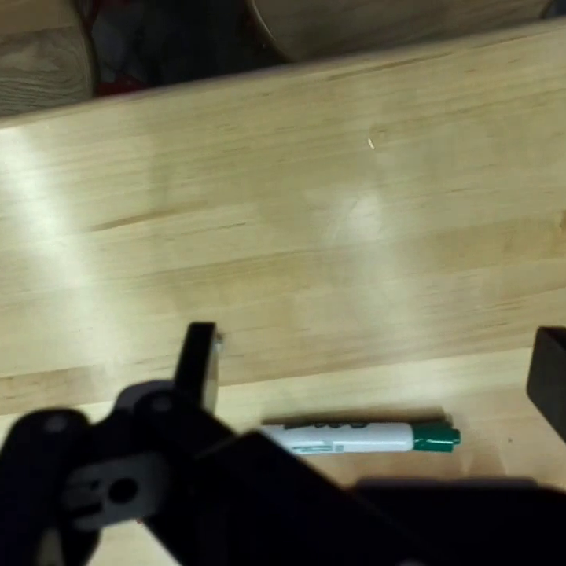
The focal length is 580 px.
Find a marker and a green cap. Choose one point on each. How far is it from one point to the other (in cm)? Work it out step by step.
Marker: pixel (326, 437), depth ≈ 34.2 cm
Green cap: pixel (435, 435), depth ≈ 33.8 cm
Difference across the image ≈ 6.3 cm
Depth difference = 34.2 - 33.8 = 0.4 cm
Straight-line distance = √(difference across the image² + depth difference²) = √(6.3² + 0.4²) = 6.3 cm
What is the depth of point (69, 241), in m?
0.332
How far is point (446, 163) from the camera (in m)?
0.307
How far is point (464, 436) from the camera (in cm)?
35.7
